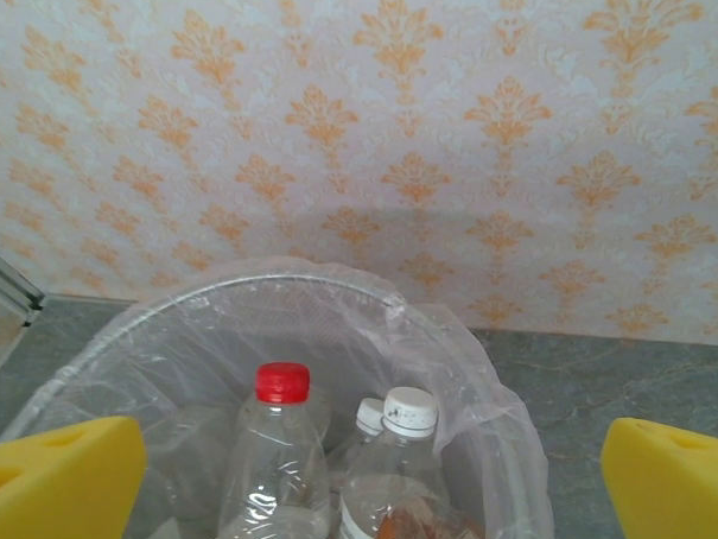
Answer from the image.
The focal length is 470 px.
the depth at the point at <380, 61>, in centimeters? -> That's 31.6 centimeters.
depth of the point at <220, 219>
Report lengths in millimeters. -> 497 millimeters.
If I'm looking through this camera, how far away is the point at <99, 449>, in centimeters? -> The depth is 8.1 centimeters.
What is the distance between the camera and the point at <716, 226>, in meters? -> Roughly 0.360 meters from the viewpoint.
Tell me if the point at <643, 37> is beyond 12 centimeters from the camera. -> Yep.
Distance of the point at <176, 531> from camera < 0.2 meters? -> Nope.
